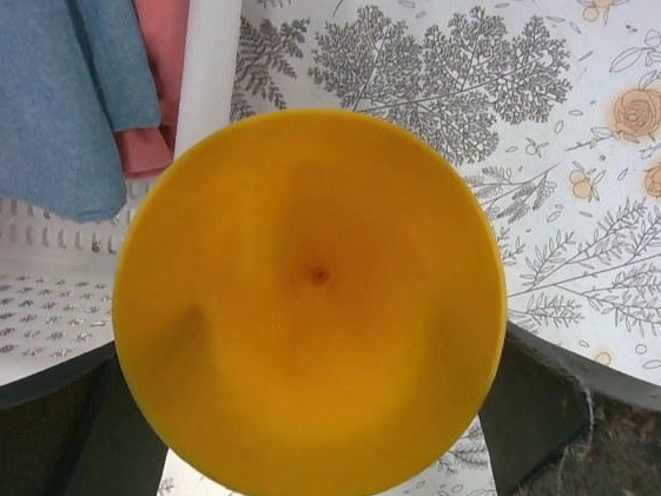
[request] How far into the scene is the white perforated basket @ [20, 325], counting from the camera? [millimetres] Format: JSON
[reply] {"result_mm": 192}
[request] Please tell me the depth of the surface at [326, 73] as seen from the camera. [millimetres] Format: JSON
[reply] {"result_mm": 260}
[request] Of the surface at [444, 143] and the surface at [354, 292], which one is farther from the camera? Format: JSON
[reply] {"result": "surface at [444, 143]"}
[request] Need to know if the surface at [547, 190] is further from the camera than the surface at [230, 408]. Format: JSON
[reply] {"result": true}
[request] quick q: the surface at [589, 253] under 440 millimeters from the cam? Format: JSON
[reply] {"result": true}
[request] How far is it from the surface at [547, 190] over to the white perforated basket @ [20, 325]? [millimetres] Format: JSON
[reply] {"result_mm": 269}
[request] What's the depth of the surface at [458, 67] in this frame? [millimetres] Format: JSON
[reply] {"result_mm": 259}
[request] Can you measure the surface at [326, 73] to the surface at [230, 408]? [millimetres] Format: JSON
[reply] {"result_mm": 203}
